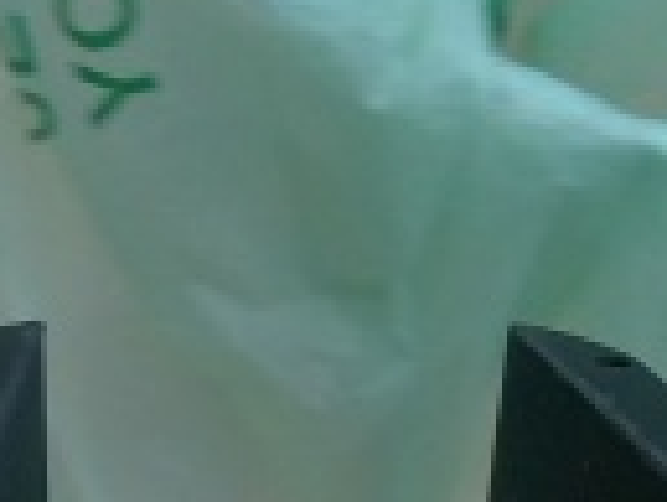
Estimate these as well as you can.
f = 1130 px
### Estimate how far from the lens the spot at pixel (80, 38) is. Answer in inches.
5.3 in

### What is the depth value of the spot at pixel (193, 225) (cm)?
13.7 cm

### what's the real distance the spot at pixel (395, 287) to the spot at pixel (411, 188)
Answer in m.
0.014 m

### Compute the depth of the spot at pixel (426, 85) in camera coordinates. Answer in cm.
11.1 cm

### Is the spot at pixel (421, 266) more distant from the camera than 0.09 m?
yes

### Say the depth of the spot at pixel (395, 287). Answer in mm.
128 mm

